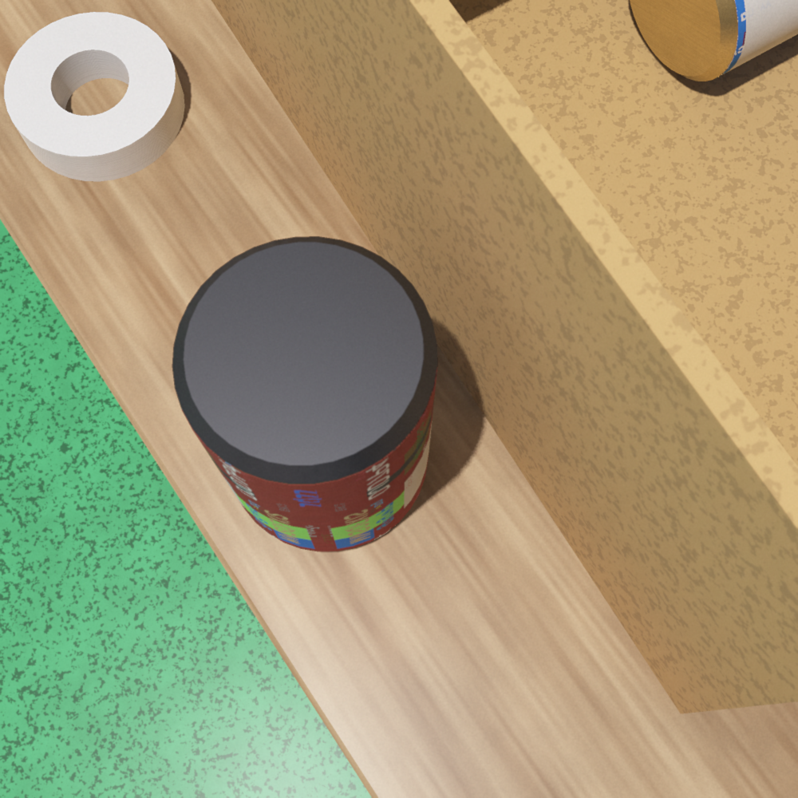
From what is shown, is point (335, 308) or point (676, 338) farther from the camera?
point (335, 308)

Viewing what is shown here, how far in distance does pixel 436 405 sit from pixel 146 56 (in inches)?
7.42

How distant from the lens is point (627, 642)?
1.188ft

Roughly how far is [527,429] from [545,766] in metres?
0.12

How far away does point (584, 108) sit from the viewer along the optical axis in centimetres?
43.0

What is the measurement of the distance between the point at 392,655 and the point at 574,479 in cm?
9.5

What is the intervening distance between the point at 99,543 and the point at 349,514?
2.943 feet

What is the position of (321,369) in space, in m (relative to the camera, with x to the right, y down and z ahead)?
(-0.021, -0.008, 0.278)

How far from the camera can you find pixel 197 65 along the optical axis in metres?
0.44

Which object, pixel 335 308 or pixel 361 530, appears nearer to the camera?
pixel 335 308

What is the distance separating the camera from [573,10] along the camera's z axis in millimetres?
446

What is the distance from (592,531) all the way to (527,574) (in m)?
0.04

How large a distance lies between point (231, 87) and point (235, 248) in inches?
3.04

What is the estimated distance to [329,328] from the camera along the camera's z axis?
282 millimetres

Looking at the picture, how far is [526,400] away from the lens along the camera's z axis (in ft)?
1.08

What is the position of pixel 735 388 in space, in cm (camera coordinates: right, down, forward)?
(7.0, -0.2, 21.3)

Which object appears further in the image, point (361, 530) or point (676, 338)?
point (361, 530)

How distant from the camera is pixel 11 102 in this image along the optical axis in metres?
0.41

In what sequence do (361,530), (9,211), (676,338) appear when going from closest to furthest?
(676,338)
(361,530)
(9,211)

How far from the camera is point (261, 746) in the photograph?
3.522 ft

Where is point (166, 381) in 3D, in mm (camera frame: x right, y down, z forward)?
(-90, -7, 394)

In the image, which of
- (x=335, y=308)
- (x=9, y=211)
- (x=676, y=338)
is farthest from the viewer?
(x=9, y=211)

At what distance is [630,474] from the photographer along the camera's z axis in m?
0.28
